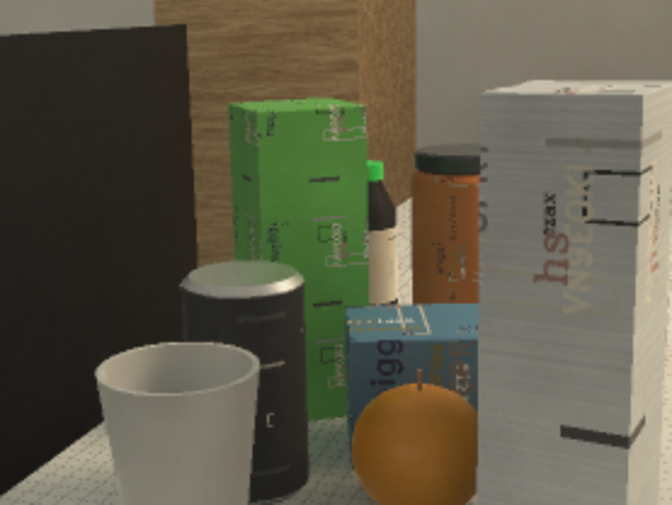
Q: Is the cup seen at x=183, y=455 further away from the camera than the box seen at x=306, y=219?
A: No.
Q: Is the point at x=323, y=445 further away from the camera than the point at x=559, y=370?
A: Yes.
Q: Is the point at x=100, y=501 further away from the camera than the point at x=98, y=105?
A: No.
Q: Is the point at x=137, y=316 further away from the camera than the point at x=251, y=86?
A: No.
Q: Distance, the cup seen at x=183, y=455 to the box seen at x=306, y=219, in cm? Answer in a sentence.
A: From the cup seen at x=183, y=455 to the box seen at x=306, y=219 it is 22.5 cm.
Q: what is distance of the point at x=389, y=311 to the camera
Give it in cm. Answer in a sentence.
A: Relative to the camera, the point at x=389, y=311 sits at a depth of 65.4 cm.
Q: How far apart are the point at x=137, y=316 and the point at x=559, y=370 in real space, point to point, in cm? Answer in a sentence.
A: The straight-line distance between the point at x=137, y=316 and the point at x=559, y=370 is 106.3 cm.
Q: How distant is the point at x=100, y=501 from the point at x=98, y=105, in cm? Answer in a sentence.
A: A straight line from the point at x=98, y=105 to the point at x=100, y=501 would be 84.8 cm long.
